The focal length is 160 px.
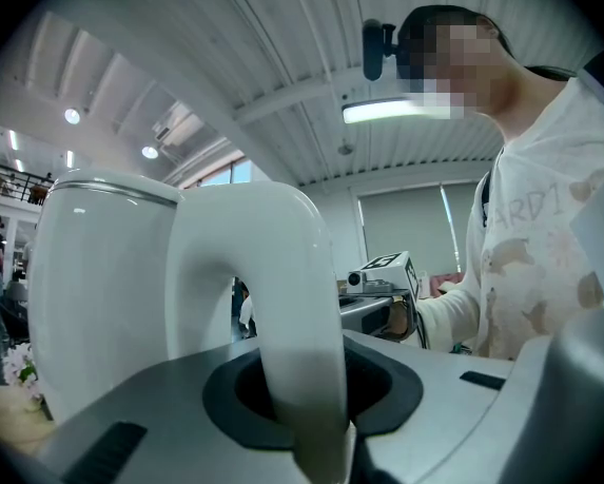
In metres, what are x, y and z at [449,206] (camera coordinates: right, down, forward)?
(2.935, -0.754, 2.471)

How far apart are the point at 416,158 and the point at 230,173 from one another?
498.5 centimetres

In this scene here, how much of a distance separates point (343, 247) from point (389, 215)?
1109 millimetres

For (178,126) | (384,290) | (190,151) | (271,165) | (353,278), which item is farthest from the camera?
(190,151)

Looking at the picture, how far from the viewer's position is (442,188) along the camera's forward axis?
254.1 centimetres

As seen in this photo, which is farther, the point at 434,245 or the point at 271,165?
the point at 434,245

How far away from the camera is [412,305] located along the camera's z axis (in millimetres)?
159

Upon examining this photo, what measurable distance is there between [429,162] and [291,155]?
104.67 inches

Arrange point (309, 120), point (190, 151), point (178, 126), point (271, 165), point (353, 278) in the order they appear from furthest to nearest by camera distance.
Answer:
1. point (190, 151)
2. point (178, 126)
3. point (271, 165)
4. point (309, 120)
5. point (353, 278)

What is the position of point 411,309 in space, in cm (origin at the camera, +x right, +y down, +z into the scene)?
(13.2, 8.0, 15.9)

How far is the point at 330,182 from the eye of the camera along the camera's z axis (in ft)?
10.091

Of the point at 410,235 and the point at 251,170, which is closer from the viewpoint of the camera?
the point at 410,235

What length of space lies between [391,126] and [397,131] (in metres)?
0.168

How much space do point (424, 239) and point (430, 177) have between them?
122.7 cm

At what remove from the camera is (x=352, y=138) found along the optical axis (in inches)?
79.93

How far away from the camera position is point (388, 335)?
0.542 ft

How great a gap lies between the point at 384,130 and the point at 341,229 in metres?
1.794

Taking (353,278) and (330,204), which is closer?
(353,278)

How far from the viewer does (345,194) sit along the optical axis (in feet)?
9.816

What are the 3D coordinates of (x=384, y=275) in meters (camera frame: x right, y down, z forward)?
(0.105, 0.042, 0.186)

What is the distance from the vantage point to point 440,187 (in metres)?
2.561

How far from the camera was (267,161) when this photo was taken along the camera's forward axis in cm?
208.3

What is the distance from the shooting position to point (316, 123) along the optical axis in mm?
1779
